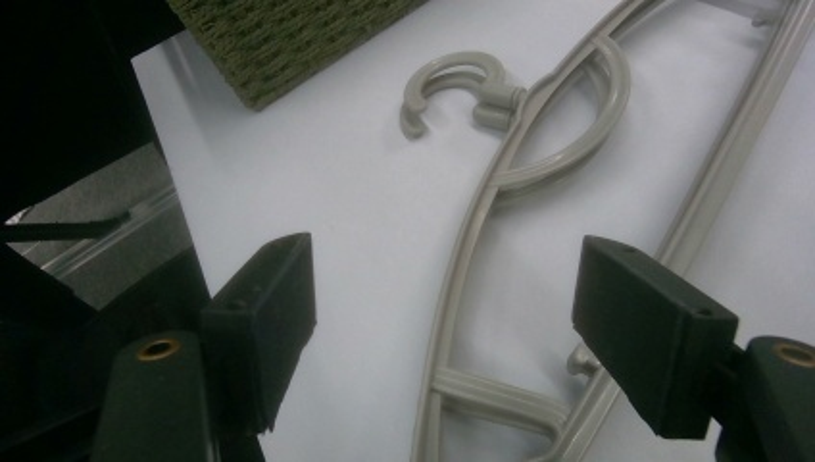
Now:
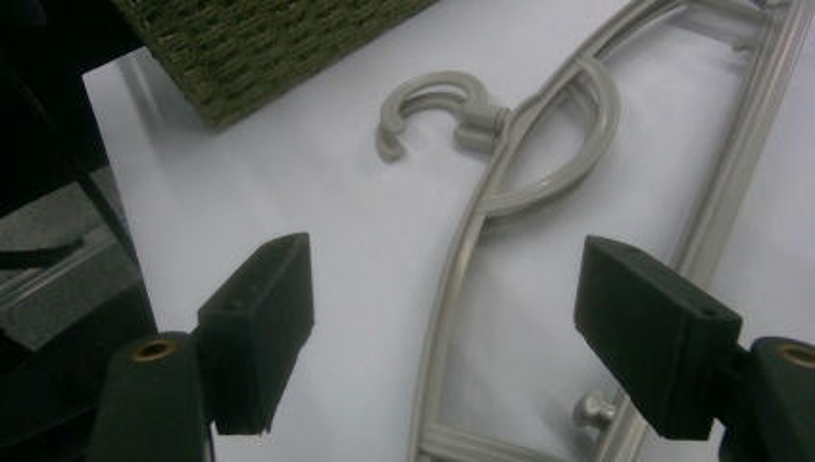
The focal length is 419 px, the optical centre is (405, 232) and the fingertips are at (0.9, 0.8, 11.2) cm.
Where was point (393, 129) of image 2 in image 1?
[415, 109]
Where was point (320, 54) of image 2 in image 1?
[348, 36]
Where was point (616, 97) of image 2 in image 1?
[627, 75]
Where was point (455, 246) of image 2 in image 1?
[468, 219]
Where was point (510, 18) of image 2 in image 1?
out of view
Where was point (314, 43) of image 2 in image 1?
[342, 25]
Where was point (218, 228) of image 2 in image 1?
[257, 200]
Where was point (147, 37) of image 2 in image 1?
[191, 26]
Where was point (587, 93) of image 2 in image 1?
[601, 71]
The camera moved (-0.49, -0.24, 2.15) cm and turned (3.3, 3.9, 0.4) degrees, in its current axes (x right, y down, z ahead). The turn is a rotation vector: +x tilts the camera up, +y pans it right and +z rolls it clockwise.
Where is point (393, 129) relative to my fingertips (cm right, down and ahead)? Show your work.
In image 1: (415, 109)
Lens distortion: small
Without the rotation = (415, 109) rotated by (-3.3, -3.9, -0.4) degrees = (386, 135)
Shift in x = 386 − 393 = -7 px, too small to triangulate
Depth by eye ≈ 24.2 cm
Right of the camera = (x − centre x) × depth ÷ focal length = (393 − 405) × 24.2 ÷ 419 = -0.7 cm
Down from the camera = (y − centre y) × depth ÷ focal length = (129 − 232) × 24.2 ÷ 419 = -5.9 cm
From the fingertips = (right, down, depth) − fingertips = (-0.7, -5.9, 24.2) − (0.9, 0.8, 11.2) = (-1.6, -6.7, 13.0) cm
Would the fingertips close on that exact spot? no
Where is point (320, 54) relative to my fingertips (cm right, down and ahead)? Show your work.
In image 1: (348, 36)
Lens distortion: small
Without the rotation = (348, 36) rotated by (-3.3, -3.9, -0.4) degrees = (319, 63)
Shift in y = 63 − 54 = 9 px, too small to triangulate
Depth by eye ≈ 31.0 cm
Right of the camera = (x − centre x) × depth ÷ focal length = (320 − 405) × 31.0 ÷ 419 = -6.3 cm
Down from the camera = (y − centre y) × depth ÷ focal length = (54 − 232) × 31.0 ÷ 419 = -13.2 cm
From the fingertips = (right, down, depth) − fingertips = (-6.3, -13.2, 31.0) − (0.9, 0.8, 11.2) = (-7.2, -14.0, 19.8) cm
Would the fingertips close on that exact spot? no
